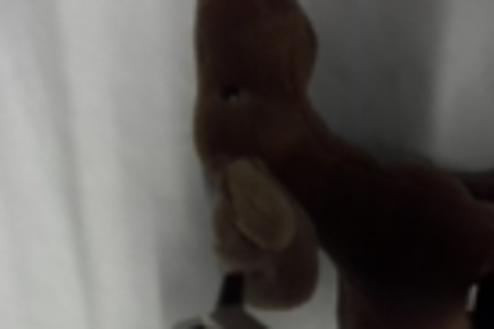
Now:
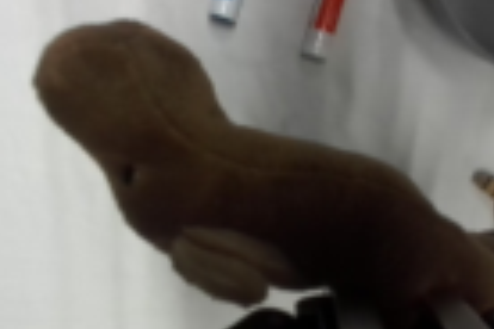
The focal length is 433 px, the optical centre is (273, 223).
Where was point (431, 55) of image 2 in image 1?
out of view
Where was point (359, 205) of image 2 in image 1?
moved
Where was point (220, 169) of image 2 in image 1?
moved
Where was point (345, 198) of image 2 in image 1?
moved
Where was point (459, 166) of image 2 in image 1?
out of view
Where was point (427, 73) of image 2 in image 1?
out of view
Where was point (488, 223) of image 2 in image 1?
out of view
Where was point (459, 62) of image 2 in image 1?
out of view
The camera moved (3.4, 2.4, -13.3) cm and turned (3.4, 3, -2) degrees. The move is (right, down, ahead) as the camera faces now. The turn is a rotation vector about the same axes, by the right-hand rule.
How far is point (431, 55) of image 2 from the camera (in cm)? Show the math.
Same point in image 1: out of view, so can't triangulate
Depth by eye ~ 30.4 cm
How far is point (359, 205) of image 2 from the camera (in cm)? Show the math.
Same point in image 1: it moved, so can't triangulate
Depth by eye ~ 11.2 cm
